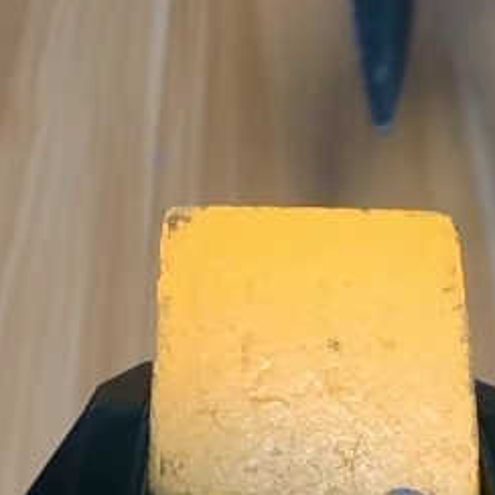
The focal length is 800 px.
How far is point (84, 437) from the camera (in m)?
0.097
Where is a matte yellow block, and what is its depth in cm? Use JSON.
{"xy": [311, 370], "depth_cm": 9.7}
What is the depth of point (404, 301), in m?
0.099
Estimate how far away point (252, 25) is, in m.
0.412
